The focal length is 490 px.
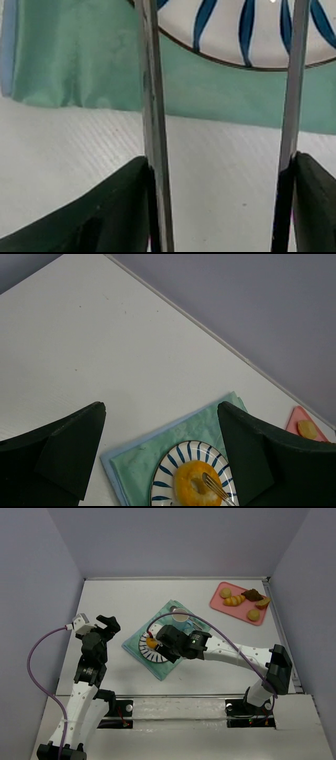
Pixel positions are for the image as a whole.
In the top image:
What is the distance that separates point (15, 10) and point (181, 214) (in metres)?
0.151

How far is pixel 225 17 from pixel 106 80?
0.073m

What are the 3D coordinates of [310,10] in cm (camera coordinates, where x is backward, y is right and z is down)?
(-26.5, 8.0, -6.5)

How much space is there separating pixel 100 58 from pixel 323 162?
0.151 meters

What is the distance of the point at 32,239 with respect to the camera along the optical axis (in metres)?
0.089

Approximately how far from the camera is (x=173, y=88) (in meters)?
0.278

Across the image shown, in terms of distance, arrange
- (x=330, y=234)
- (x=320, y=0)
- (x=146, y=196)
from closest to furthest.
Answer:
1. (x=330, y=234)
2. (x=146, y=196)
3. (x=320, y=0)

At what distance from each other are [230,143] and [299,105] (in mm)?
48

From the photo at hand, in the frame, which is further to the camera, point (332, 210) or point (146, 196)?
point (146, 196)

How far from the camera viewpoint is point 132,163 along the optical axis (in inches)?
5.37

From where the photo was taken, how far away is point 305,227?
11.5 cm

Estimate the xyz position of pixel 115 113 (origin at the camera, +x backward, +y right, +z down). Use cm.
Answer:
(-28.6, -2.9, -0.8)

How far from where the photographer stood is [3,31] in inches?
10.31

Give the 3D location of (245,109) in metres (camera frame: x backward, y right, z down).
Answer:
(-0.286, 0.046, -0.010)

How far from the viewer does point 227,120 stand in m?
0.289

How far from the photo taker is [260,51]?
0.885 ft

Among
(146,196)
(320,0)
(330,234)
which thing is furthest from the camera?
(320,0)

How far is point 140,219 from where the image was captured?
12.7cm

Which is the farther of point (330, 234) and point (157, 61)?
point (157, 61)

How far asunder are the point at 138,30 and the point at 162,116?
0.053 metres

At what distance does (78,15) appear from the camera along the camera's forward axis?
260mm

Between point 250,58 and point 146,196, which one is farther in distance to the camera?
point 250,58

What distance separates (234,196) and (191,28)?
110mm
